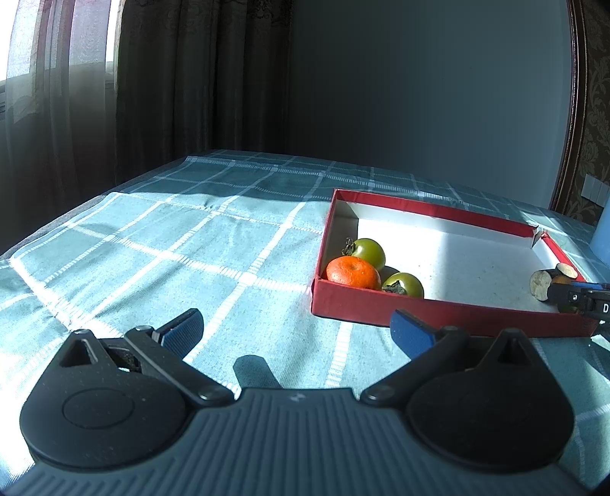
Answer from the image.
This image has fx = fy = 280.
How far into the scene is the surface at column 375, row 92, counting from the camera, in centimeters? A rough figure will do. Digits only.
106
Looking at this photo, would you say the surface at column 368, row 124 is nearer to the camera than the surface at column 371, row 204?
no
What distance is the surface at column 165, row 148 from the camera at, in centimeters? A rough figure will do. Digits only.
80
Looking from the camera, how much further away is the surface at column 539, row 184 than the surface at column 319, row 205, in centimeters? A rough figure will do. Digits only.
44
Checking: how far is the surface at column 253, row 265 from my camera right now, in centimeters? A rough figure will do. Digits only.
25
How much distance lies between the surface at column 319, row 205 and the surface at column 539, row 184, point to point, in centimeters? A rough figure will do. Digits only.
107
Not the pixel distance, the real one: how far is the surface at column 368, row 124 from the surface at column 253, row 265, in centimeters? A rough figure will do. Digits only.
108
